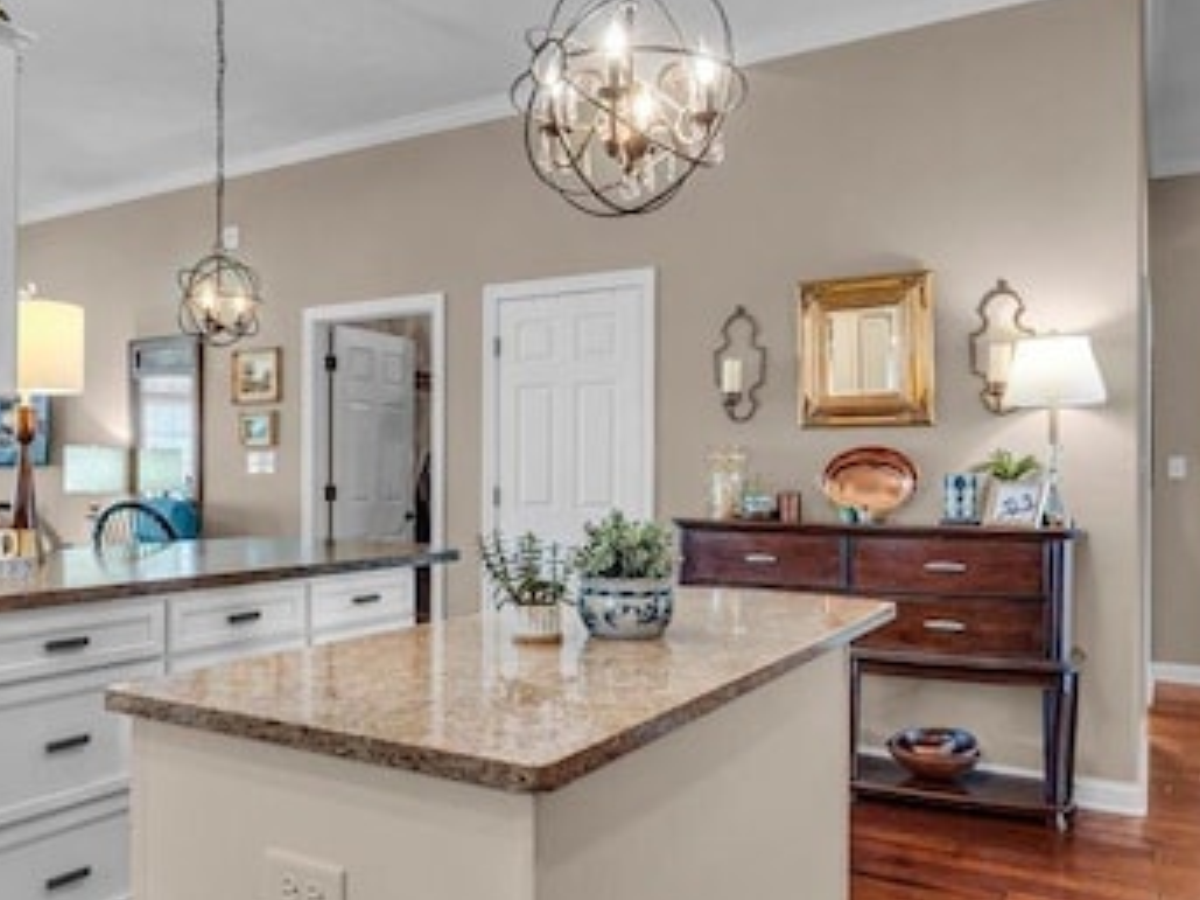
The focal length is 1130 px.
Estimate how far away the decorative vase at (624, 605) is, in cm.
188.4
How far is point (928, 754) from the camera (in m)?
4.074
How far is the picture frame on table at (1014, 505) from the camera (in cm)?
410.5
